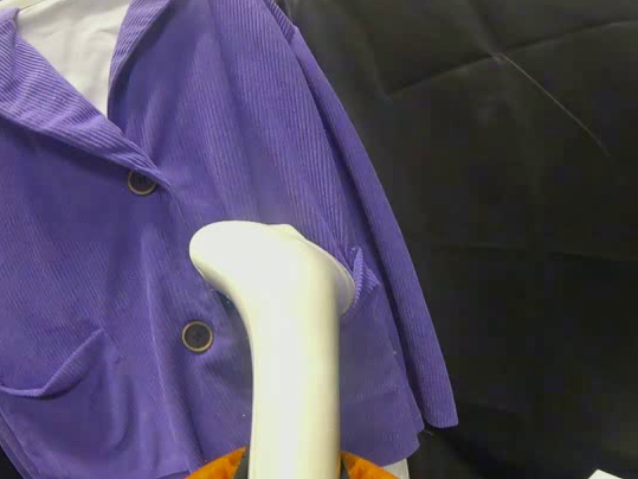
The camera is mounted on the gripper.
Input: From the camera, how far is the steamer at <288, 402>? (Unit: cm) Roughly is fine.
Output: 11
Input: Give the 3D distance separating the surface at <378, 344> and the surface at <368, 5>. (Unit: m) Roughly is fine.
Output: 0.88
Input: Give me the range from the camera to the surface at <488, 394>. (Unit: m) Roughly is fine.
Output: 0.72
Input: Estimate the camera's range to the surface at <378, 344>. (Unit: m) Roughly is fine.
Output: 0.28
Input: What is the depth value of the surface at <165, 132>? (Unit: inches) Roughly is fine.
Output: 10
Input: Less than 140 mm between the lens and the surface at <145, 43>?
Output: No
